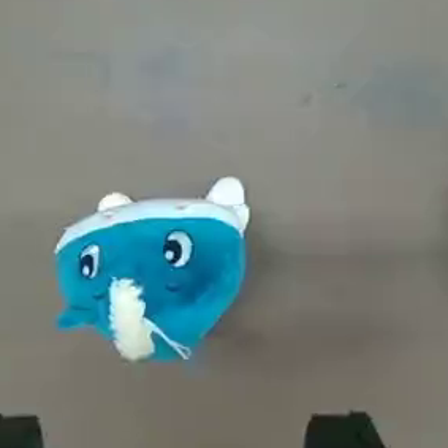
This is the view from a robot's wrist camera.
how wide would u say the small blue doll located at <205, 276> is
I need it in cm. 13.3
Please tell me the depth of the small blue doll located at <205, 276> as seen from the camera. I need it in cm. 41.4
